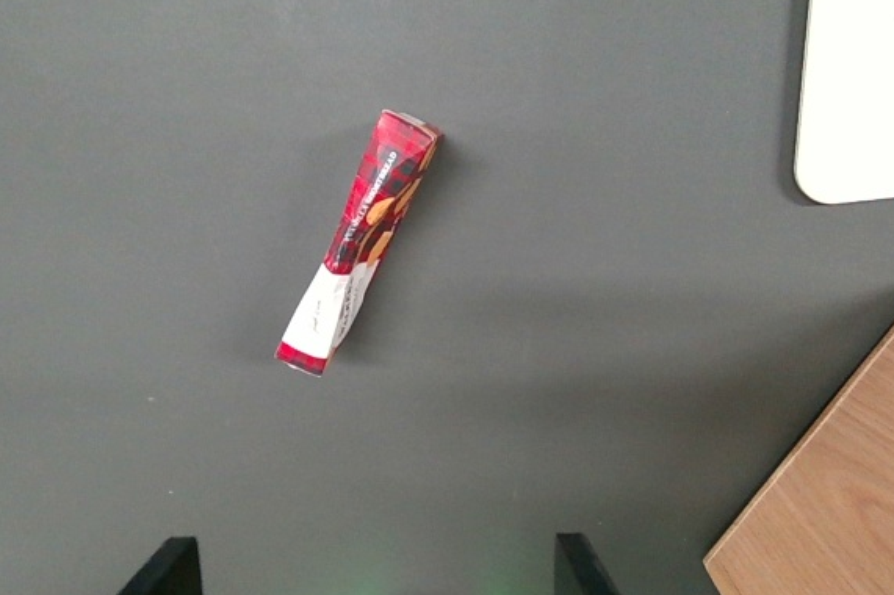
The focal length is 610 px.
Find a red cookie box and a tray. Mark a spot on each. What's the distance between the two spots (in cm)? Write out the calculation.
Red cookie box: pixel (357, 246), depth ≈ 44.6 cm
Tray: pixel (857, 86), depth ≈ 48.2 cm
Difference in the image plane ≈ 41.6 cm
Depth difference = 48.2 − 44.6 = 3.6 cm
Distance = √(difference in the image plane² + depth difference²) = √(41.6² + 3.6²) = 41.8 cm
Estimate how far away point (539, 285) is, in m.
0.557
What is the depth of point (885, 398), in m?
0.518
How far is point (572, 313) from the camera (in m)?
0.565
